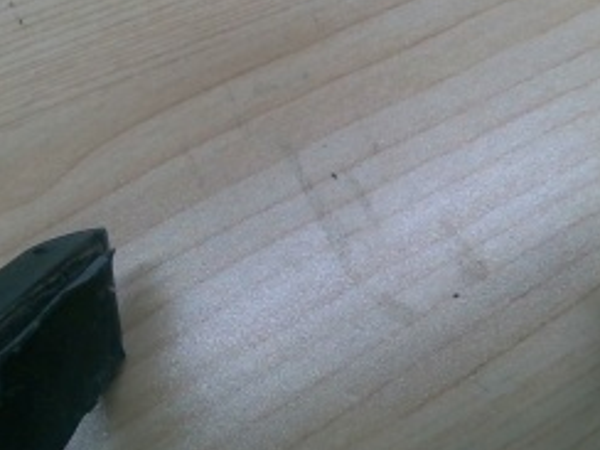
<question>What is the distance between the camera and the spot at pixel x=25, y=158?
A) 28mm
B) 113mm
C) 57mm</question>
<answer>B) 113mm</answer>
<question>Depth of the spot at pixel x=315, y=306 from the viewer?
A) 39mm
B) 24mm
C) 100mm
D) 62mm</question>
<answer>C) 100mm</answer>
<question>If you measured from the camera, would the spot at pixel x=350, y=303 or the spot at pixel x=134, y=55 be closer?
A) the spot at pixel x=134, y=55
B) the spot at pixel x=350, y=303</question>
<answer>B) the spot at pixel x=350, y=303</answer>
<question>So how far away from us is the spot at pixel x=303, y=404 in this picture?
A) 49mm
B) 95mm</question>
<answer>B) 95mm</answer>
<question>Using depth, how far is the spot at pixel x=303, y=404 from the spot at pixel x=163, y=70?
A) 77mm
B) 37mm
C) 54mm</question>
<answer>A) 77mm</answer>
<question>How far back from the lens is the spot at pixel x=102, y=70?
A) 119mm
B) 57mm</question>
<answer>A) 119mm</answer>
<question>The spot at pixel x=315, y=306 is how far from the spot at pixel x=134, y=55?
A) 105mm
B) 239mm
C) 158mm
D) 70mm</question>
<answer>D) 70mm</answer>
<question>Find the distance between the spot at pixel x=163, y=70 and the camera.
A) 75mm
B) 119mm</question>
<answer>B) 119mm</answer>
